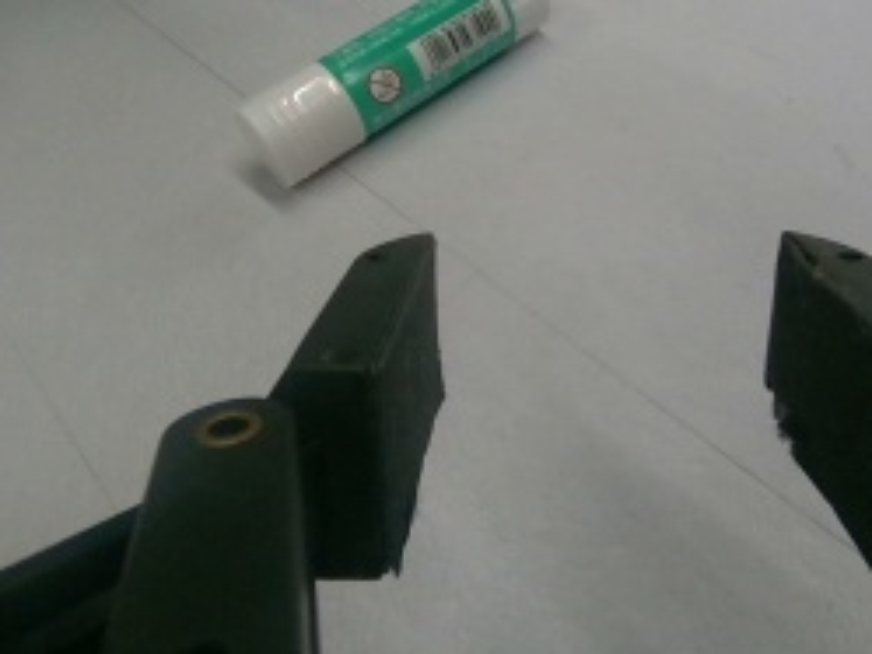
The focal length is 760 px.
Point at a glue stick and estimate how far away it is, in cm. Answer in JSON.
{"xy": [309, 120], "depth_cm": 20.0}
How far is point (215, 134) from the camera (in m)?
0.233
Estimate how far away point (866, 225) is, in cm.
17.9
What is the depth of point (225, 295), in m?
0.192
